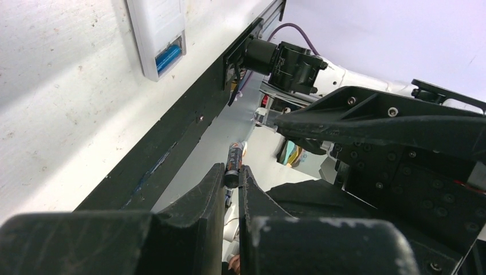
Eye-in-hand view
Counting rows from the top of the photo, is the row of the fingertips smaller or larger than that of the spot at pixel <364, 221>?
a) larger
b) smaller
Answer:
b
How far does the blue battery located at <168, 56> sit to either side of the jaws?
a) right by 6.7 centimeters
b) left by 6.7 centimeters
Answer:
b
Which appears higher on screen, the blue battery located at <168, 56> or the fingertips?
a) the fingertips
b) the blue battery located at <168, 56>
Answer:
b
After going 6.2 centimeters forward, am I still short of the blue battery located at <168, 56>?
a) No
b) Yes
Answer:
b
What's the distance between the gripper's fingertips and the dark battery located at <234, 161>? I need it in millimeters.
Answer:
5 millimeters
